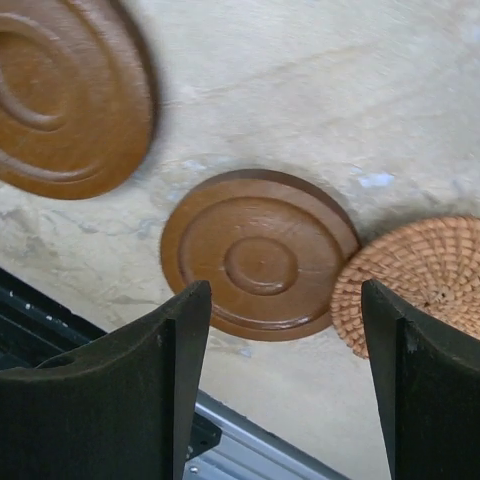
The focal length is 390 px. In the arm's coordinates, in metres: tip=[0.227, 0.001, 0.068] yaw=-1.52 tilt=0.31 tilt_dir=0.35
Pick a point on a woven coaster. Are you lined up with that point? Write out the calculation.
Woven coaster: pixel (463, 269)
Going straight down, the gripper lands at: (296, 217)
Error right in the image ≈ 0.085 m
Error up in the image ≈ -0.024 m
Image right, in the arm's axes = (cos(yaw), sin(yaw)) = (cos(-1.52), sin(-1.52)) = (0.051, -0.999)
Image up, in the arm's axes = (-sin(yaw), cos(yaw)) = (0.999, 0.051)
Move = error right * image right + error up * image up = 0.085 * (0.051, -0.999) + (-0.024) * (0.999, 0.051) = (-0.020, -0.086) m
Target = tip + move = (0.227, 0.001) + (-0.020, -0.086) = (0.207, -0.085) m
Distance to move = sqrt((-0.020)^2 + (-0.086)^2) = 0.088 m
Lined up (within 0.02 m)? 0.088 >= 0.02, so no
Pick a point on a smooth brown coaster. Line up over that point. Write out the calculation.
Smooth brown coaster: pixel (260, 234)
Going straight down, the gripper lands at: (296, 217)
Error right in the image ≈ -0.019 m
Error up in the image ≈ -0.011 m
Image right, in the arm's axes = (cos(yaw), sin(yaw)) = (cos(-1.52), sin(-1.52)) = (0.051, -0.999)
Image up, in the arm's axes = (-sin(yaw), cos(yaw)) = (0.999, 0.051)
Move = error right * image right + error up * image up = -0.019 * (0.051, -0.999) + (-0.011) * (0.999, 0.051) = (-0.012, 0.018) m
Target = tip + move = (0.227, 0.001) + (-0.012, 0.018) = (0.215, 0.019) m
Distance to move = sqrt((-0.012)^2 + 0.018^2) = 0.022 m
Lined up before moving (within 0.02 m)? 0.022 >= 0.02, so no
